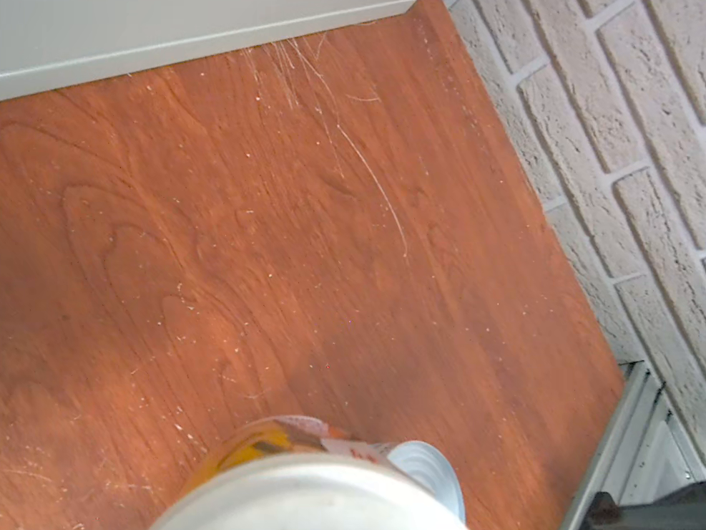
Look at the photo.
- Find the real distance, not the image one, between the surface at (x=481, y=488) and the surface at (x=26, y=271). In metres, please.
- ~0.355 m
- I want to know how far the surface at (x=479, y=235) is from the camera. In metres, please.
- ~0.496 m
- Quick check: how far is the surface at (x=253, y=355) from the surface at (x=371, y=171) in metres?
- ~0.192 m
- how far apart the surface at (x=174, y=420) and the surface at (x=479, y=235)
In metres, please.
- ~0.346 m
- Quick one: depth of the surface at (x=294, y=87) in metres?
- ~0.389 m
